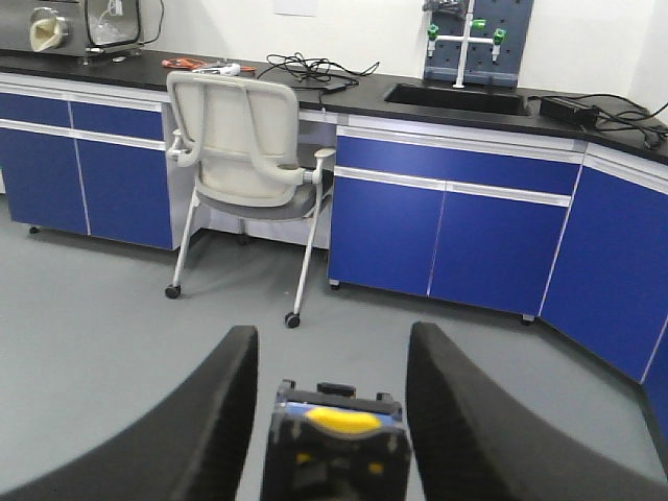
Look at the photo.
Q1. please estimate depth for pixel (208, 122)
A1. 5.4 ft

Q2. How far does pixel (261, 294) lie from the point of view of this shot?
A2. 6.7 ft

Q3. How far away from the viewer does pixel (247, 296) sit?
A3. 6.6 ft

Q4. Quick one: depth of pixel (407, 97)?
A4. 6.8 ft

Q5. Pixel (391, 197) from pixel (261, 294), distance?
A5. 2.1 ft

